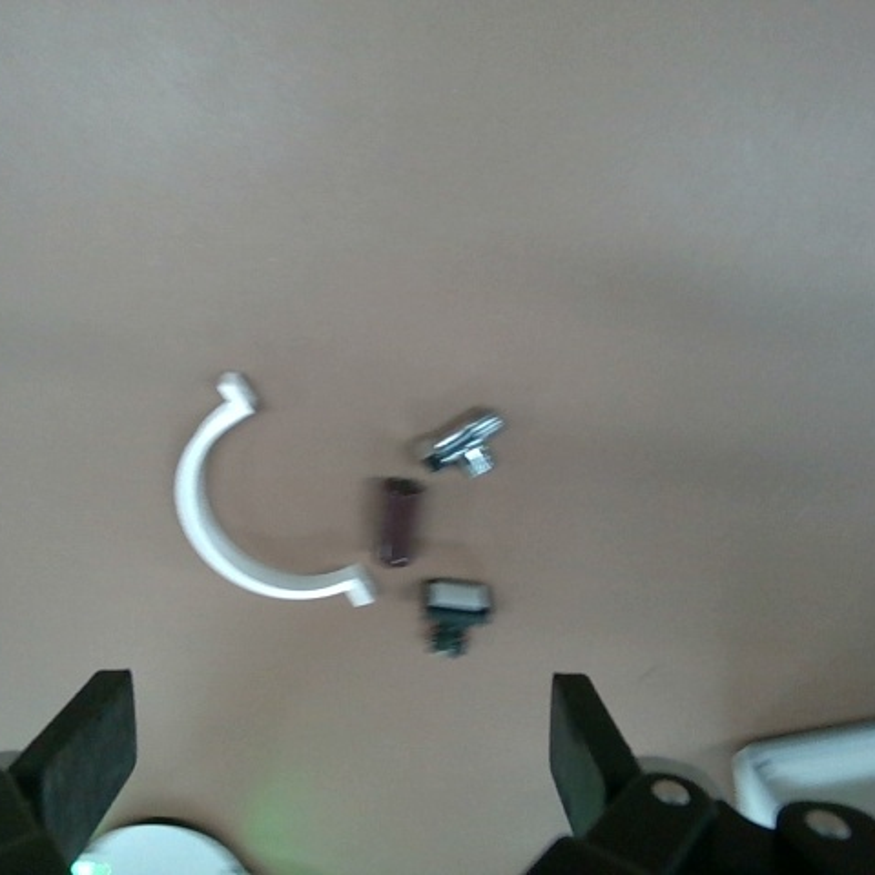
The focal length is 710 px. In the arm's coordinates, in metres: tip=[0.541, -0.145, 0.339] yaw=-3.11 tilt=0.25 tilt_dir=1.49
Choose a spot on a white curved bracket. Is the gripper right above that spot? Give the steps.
White curved bracket: at (194, 513)
Spot straight below the gripper: (385, 370)
Gap right in the image ≈ -0.143 m
Gap up in the image ≈ -0.105 m
Image right, in the arm's axes = (cos(yaw), sin(yaw)) = (cos(-3.11), sin(-3.11)) = (-1.000, -0.032)
Image up, in the arm's axes = (-sin(yaw), cos(yaw)) = (0.032, -1.000)
Move = gap right × image right + gap up × image up = -0.143 × (-1.000, -0.032) + (-0.105) × (0.032, -1.000) = (0.140, 0.110) m
New position = tip + move = (0.541, -0.145) + (0.140, 0.110) = (0.681, -0.035) m
Distance to move = √(0.140² + 0.110²) = 0.178 m
Lined up (within 0.02 m)? 0.178 ≥ 0.02, so no
